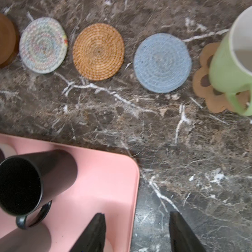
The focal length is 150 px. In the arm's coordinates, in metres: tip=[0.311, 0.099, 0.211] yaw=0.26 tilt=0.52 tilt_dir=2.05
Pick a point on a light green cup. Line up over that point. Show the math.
Light green cup: pixel (232, 68)
Going straight down, the gripper lands at: (148, 166)
Gap right in the image ≈ 0.107 m
Gap up in the image ≈ 0.129 m
Image right, in the arm's axes = (cos(yaw), sin(yaw)) = (cos(0.26), sin(0.26)) = (0.966, 0.257)
Image up, in the arm's axes = (-sin(yaw), cos(yaw)) = (-0.257, 0.966)
Move = gap right × image right + gap up × image up = 0.107 × (0.966, 0.257) + 0.129 × (-0.257, 0.966) = (0.070, 0.152) m
Goal = tip + move = (0.311, 0.099) + (0.070, 0.152) = (0.381, 0.251) m
Length of the move = √(0.070² + 0.152²) = 0.167 m
Lined up already (within 0.02 m)? 0.167 ≥ 0.02, so no
